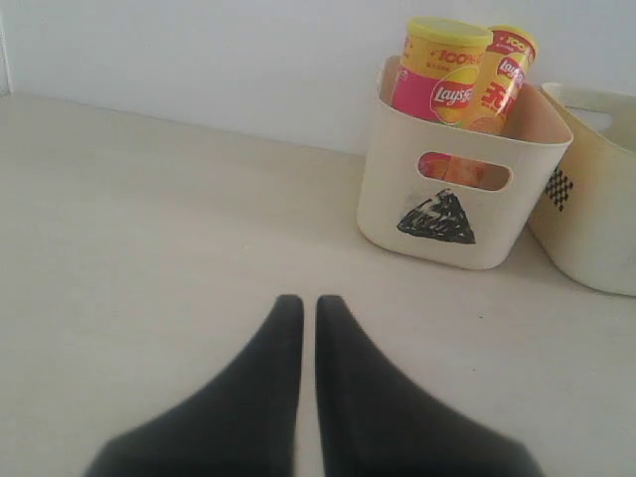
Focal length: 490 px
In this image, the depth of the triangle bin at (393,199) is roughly 46.4 centimetres.
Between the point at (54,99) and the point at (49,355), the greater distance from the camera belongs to the point at (54,99).
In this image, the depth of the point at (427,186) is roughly 44.3 centimetres.
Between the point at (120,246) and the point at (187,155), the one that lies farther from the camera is the point at (187,155).
